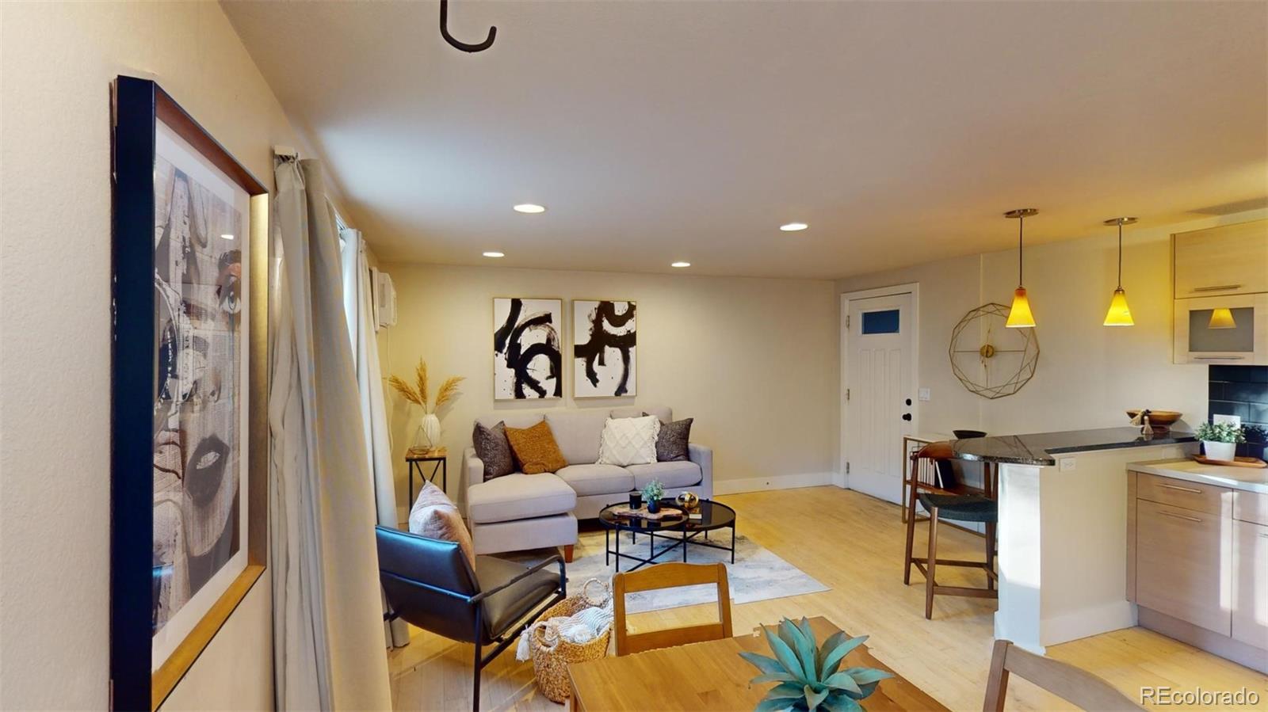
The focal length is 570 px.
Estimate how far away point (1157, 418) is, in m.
3.32
